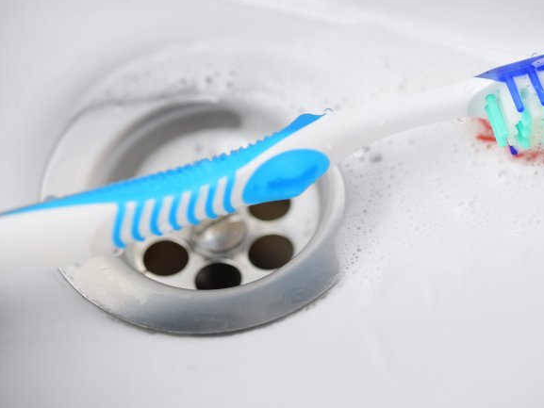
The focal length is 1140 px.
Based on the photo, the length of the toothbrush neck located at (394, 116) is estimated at 0.033 m.
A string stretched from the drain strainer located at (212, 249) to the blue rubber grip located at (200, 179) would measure 0.031 m.
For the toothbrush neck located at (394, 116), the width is 0.007 m.
